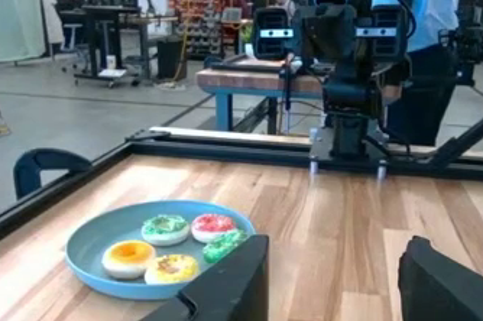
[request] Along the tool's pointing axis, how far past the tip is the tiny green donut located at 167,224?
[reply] ~37.4 cm
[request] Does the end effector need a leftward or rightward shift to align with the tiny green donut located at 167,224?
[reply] left
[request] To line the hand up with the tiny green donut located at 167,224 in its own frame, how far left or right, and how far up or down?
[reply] left 15.9 cm, then down 16.8 cm
